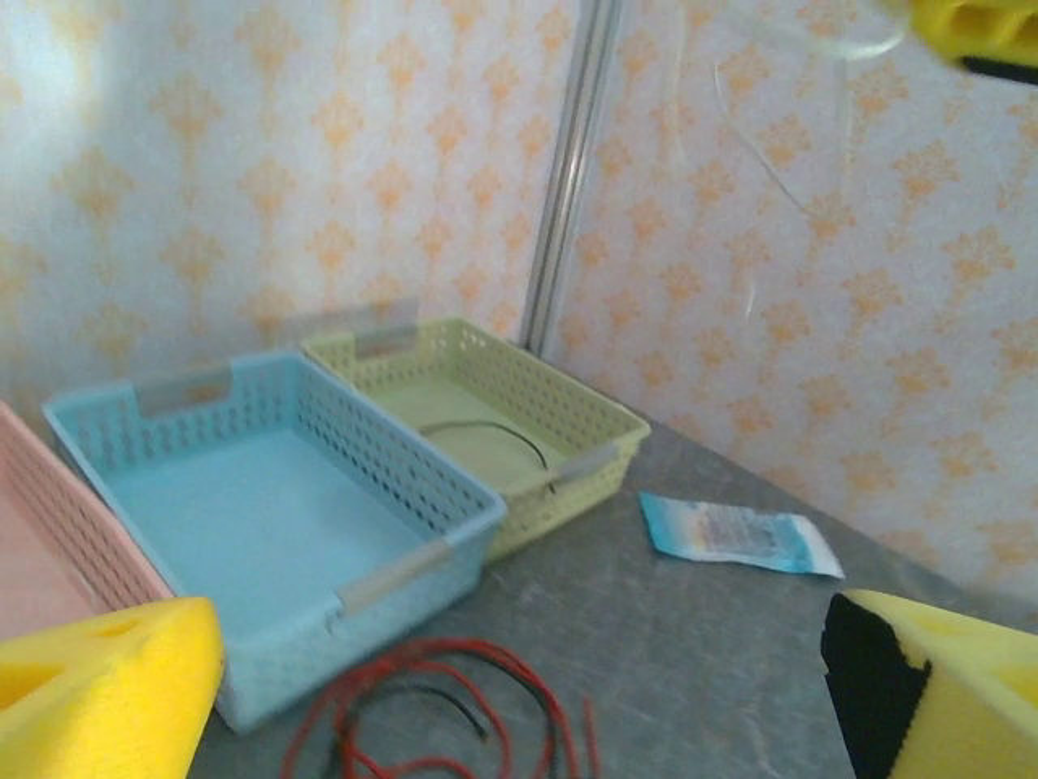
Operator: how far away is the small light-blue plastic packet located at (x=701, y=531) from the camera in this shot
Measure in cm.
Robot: Estimated at 59.3 cm.
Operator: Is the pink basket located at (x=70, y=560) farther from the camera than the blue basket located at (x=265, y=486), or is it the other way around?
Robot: The blue basket is the farther one.
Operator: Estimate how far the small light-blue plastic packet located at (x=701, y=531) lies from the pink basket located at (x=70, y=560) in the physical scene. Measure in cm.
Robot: About 50.2 cm.
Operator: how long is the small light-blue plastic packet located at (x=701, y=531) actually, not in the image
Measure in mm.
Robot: Somewhere around 178 mm.
